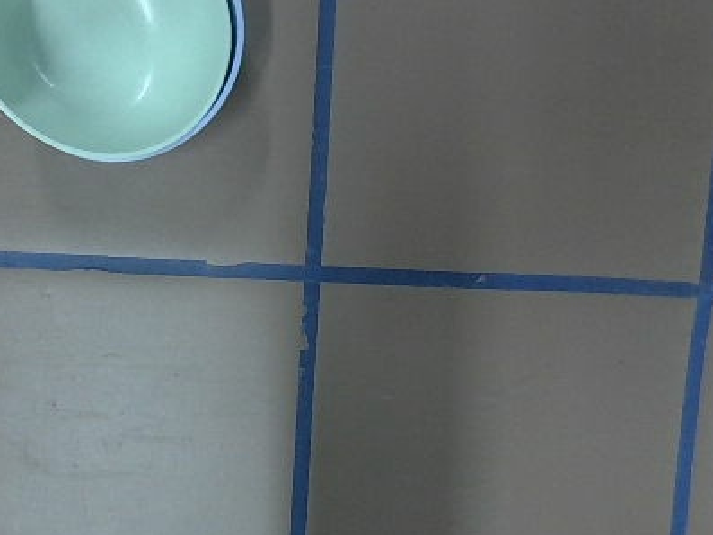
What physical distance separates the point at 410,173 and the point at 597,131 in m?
0.12

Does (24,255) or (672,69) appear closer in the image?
(24,255)

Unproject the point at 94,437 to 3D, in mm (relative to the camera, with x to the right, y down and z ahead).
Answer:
(-160, 104, 493)

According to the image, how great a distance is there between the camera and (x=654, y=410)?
0.53 meters

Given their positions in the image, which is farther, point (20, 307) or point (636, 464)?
point (636, 464)

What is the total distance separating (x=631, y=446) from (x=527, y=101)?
223 mm

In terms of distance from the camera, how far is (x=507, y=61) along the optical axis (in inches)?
20.10

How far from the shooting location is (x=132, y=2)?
47.3cm

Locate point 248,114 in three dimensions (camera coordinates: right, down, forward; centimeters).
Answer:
(-6.4, -9.1, 49.5)

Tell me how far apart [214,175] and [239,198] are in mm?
20

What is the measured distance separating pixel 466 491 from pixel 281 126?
0.25 metres

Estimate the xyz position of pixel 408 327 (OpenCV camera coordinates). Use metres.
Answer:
(0.032, 0.037, 0.512)

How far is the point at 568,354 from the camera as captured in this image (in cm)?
52.4

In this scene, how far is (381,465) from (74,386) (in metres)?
0.20

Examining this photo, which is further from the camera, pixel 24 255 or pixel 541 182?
pixel 541 182

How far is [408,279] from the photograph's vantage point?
511 millimetres

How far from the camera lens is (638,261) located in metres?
0.53

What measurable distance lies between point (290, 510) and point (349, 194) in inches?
7.81

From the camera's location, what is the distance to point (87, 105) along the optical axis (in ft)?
1.54

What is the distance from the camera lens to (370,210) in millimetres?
506

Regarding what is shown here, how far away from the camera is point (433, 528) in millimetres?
520
